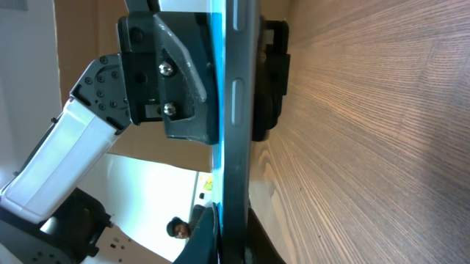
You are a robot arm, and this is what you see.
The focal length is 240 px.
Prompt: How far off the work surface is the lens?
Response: The camera is at 18 cm.

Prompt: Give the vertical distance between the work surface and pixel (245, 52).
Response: Its height is 18 cm.

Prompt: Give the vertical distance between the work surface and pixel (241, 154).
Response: It's 17 cm up.

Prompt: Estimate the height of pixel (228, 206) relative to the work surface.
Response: Its height is 17 cm.

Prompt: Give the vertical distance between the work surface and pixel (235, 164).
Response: Its height is 17 cm.

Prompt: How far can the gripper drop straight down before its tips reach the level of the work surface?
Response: I'd estimate 17 cm.

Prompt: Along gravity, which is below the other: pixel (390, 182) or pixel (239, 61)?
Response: Pixel (390, 182) is lower.

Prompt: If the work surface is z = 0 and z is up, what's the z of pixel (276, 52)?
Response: Its height is 15 cm.

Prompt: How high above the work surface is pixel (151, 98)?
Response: It's 22 cm up.

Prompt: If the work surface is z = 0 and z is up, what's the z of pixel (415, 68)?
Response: It's 0 cm up.

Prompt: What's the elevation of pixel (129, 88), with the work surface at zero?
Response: Its height is 24 cm.

